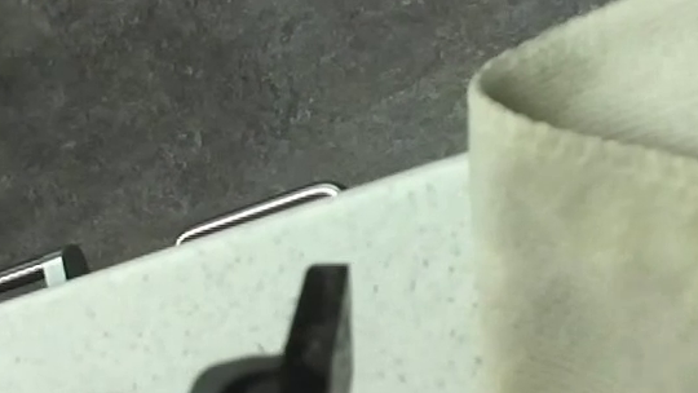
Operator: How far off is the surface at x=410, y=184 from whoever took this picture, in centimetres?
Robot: Maybe 22.8 centimetres.
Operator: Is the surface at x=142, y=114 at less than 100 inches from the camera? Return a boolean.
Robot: true
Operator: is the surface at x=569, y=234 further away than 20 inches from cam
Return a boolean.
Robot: false
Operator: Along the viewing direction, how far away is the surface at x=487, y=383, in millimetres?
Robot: It's roughly 220 millimetres from the lens.
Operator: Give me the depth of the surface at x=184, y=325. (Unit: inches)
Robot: It's 11.0 inches away.
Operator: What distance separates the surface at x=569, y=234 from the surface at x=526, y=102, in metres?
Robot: It comes to 0.030 metres.
